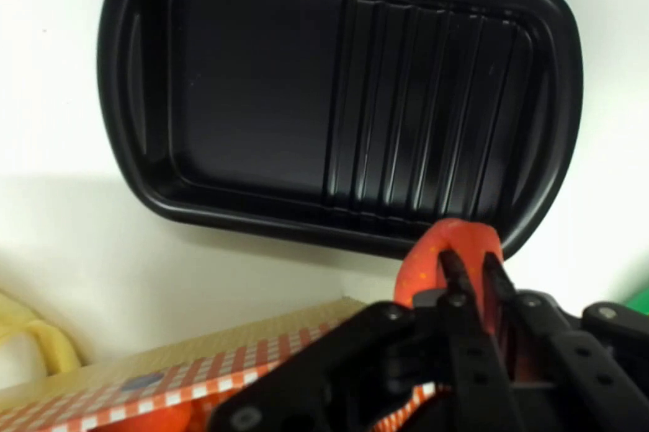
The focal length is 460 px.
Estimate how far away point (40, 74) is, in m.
0.28
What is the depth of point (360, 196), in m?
0.28
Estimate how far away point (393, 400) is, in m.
0.12
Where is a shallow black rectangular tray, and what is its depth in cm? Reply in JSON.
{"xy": [328, 123], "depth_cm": 27.0}
